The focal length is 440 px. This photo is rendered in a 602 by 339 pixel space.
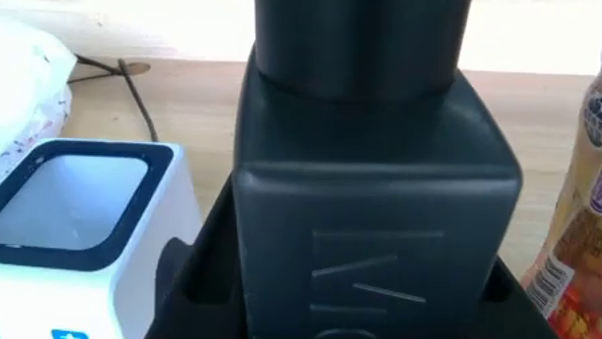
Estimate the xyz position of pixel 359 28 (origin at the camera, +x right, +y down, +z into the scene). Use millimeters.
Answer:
(8, -19, 60)

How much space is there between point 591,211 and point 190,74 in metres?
0.48

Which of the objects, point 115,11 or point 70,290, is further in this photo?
point 115,11

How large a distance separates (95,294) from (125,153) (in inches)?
3.74

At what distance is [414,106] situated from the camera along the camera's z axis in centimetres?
6.6

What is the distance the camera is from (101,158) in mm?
248

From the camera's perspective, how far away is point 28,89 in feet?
1.26

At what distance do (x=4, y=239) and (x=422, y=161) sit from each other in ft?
0.73

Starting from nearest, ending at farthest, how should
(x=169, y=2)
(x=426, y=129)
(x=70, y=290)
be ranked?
1. (x=426, y=129)
2. (x=70, y=290)
3. (x=169, y=2)

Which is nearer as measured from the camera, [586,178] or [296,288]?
[296,288]

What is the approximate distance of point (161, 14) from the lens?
1.863 feet

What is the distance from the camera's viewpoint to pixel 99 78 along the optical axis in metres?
0.54

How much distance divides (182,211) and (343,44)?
0.689 ft

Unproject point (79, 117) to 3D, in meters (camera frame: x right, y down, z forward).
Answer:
(-0.230, -0.054, 0.452)

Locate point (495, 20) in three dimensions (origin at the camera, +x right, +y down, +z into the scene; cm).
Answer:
(21.9, -16.7, 50.1)

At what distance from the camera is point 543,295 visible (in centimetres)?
18.2

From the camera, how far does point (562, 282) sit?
0.565 feet

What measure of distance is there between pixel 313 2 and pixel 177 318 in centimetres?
5.6

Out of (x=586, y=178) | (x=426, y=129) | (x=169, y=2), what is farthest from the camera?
(x=169, y=2)

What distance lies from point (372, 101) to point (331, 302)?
0.03 meters

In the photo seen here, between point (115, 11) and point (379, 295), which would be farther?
point (115, 11)

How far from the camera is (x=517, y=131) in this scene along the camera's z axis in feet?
1.33

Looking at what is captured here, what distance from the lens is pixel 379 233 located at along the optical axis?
5.9 cm
